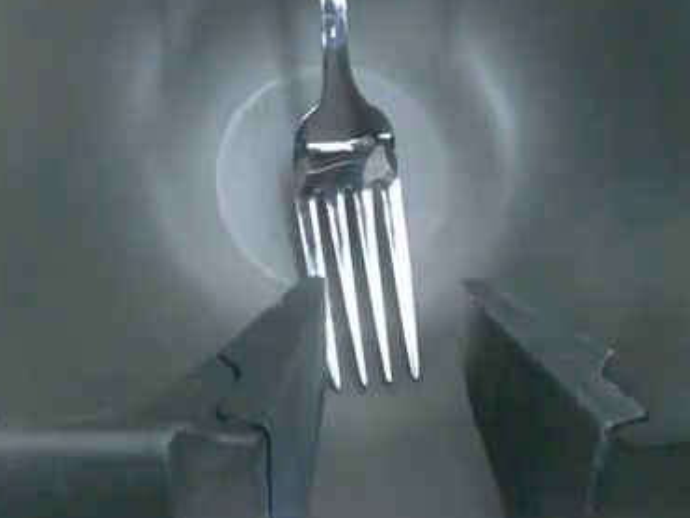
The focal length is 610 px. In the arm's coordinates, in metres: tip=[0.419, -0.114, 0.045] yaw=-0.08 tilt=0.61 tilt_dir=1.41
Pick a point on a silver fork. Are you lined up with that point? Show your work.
Silver fork: at (345, 215)
Going straight down, the gripper lands at: (367, 317)
Gap right in the picture ≈ -0.006 m
Gap up in the picture ≈ 0.026 m
Picture right, in the arm's axes = (cos(yaw), sin(yaw)) = (cos(-0.08), sin(-0.08)) = (0.997, -0.080)
Picture up, in the arm's axes = (-sin(yaw), cos(yaw)) = (0.080, 0.997)
Move = gap right · picture right + gap up · picture up = -0.006 · (0.997, -0.080) + 0.026 · (0.080, 0.997) = (-0.004, 0.026) m
Target = tip + move = (0.419, -0.114) + (-0.004, 0.026) = (0.415, -0.088) m
Distance to move = √((-0.004)² + 0.026²) = 0.026 m
Lined up (within 0.02 m)? 0.026 ≥ 0.02, so no
